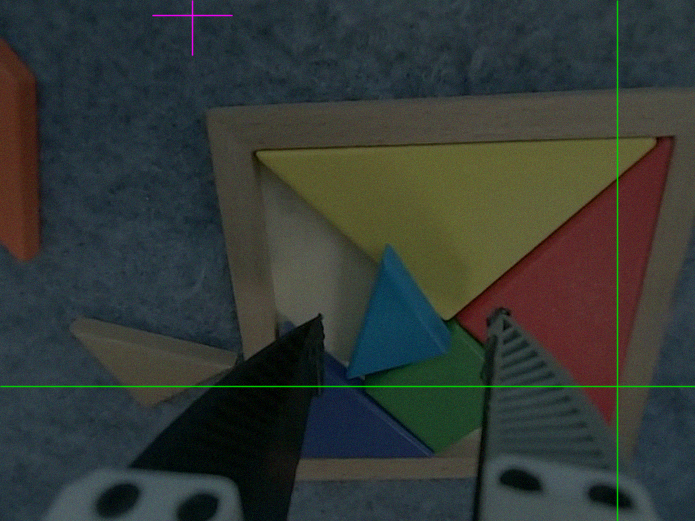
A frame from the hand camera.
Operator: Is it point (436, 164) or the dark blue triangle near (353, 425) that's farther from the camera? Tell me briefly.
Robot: The dark blue triangle near (353, 425) is deeper.
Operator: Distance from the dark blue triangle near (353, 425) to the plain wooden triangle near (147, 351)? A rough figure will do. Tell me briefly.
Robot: I get 7 centimeters.
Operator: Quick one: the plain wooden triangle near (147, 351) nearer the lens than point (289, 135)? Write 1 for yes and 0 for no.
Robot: 0
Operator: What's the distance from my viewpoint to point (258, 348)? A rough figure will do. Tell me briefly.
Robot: Close to 14 centimeters.
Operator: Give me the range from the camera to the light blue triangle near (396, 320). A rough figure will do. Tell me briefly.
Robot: About 13 centimeters from the camera.
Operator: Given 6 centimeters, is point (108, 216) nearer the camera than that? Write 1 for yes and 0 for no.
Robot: 0
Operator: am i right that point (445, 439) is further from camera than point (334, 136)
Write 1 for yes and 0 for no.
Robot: 1
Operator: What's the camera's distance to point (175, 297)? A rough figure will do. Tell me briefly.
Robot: It's roughly 15 centimeters from the lens.
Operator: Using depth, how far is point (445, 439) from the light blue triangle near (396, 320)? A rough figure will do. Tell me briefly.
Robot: The distance is about 5 centimeters.
